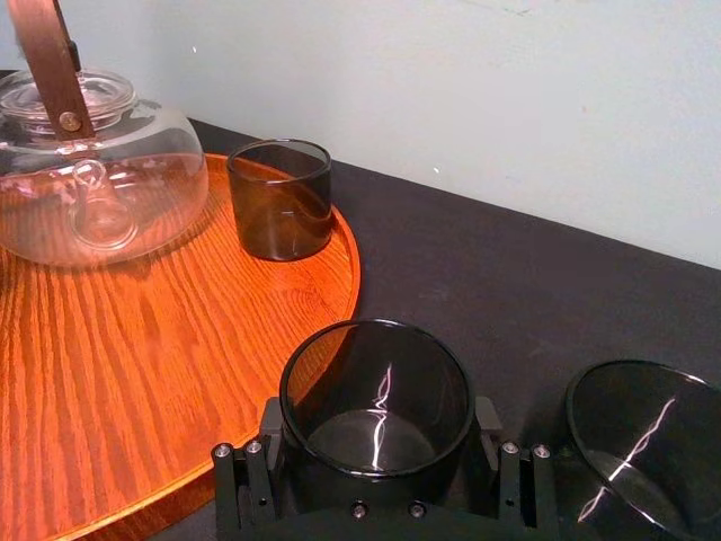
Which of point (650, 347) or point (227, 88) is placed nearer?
point (650, 347)

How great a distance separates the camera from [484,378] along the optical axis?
0.23 meters

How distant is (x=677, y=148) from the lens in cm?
29.5

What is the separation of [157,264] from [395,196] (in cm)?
19.5

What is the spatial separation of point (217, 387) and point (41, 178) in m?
0.15

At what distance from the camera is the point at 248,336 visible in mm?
240

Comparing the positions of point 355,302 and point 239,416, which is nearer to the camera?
point 239,416

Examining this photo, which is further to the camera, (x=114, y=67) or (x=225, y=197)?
(x=114, y=67)

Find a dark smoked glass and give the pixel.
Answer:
(377,388)

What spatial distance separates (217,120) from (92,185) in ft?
0.96

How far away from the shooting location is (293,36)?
40.3 centimetres

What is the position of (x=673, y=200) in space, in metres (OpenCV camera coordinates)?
(0.219, -0.055, 0.311)

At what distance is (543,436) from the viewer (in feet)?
0.65

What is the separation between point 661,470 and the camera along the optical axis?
174 millimetres

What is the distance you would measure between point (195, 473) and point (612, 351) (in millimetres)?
217

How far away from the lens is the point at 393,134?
1.315ft

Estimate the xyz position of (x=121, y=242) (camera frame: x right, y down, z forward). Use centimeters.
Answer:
(-14.6, -2.1, 26.5)

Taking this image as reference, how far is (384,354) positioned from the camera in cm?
18.7
